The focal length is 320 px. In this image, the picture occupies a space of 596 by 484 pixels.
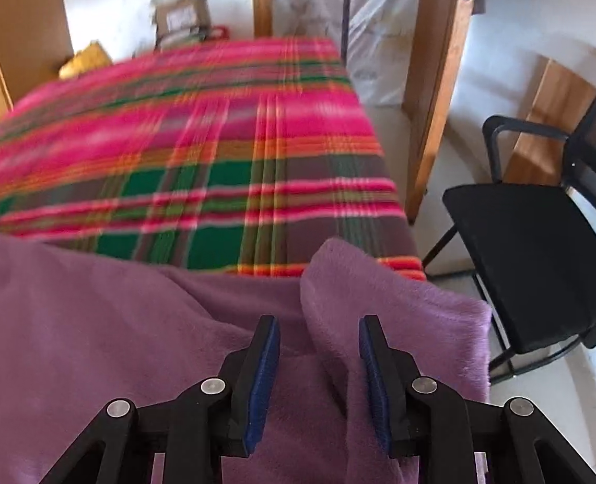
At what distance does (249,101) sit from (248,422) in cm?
34.4

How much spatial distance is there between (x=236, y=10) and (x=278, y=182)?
52.59 inches

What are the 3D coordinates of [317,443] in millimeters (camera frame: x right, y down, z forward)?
(6, 83, 115)

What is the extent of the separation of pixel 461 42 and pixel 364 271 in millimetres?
807

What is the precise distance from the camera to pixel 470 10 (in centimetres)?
55.8

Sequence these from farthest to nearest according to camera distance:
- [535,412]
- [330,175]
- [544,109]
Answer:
[544,109] → [330,175] → [535,412]

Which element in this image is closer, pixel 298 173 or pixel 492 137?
pixel 298 173

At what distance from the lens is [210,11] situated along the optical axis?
3.654ft

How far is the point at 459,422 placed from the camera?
0.059 metres

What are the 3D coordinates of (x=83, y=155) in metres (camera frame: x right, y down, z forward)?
(-0.244, -0.096, 0.297)

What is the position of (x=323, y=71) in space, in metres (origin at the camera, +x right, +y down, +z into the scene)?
(0.032, -0.241, 0.409)

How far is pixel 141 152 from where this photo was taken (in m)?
0.286

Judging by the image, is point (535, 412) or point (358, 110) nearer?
point (535, 412)

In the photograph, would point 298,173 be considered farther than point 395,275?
Yes

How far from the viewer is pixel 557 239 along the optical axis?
58.1 cm

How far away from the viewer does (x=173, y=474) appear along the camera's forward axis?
49 millimetres

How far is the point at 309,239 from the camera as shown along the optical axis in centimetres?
20.6

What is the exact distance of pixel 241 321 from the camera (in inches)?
6.25

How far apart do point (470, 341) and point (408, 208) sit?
3.417 ft

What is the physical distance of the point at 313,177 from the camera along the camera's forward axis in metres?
0.248

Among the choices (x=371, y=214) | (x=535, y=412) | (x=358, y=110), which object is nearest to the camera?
(x=535, y=412)

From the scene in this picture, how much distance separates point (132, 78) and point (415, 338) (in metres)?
0.568

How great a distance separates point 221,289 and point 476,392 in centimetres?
13.8
